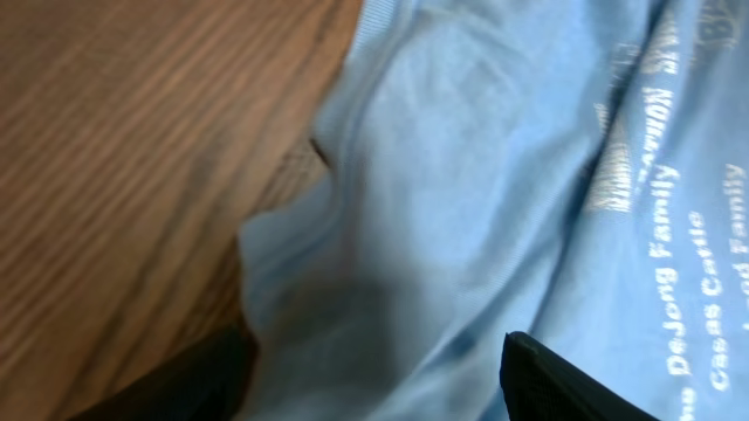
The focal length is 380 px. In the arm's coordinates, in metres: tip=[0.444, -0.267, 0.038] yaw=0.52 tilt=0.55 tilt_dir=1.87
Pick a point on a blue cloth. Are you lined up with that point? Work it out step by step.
Blue cloth: at (527, 204)
Where the gripper would land: (357, 314)
Gap right in the image ~ 0.068 m
Gap up in the image ~ 0.042 m
Image right, in the arm's axes = (cos(yaw), sin(yaw)) = (cos(0.52), sin(0.52)) = (0.868, 0.497)
Image up, in the arm's axes = (-sin(yaw), cos(yaw)) = (-0.497, 0.868)
Move = gap right * image right + gap up * image up = 0.068 * (0.868, 0.497) + 0.042 * (-0.497, 0.868) = (0.038, 0.070) m
New position = tip + move = (0.444, -0.267) + (0.038, 0.070) = (0.482, -0.197) m
Length of the move = sqrt(0.038**2 + 0.070**2) = 0.080 m
Lined up (within 0.02 m)? 0.080 >= 0.02, so no
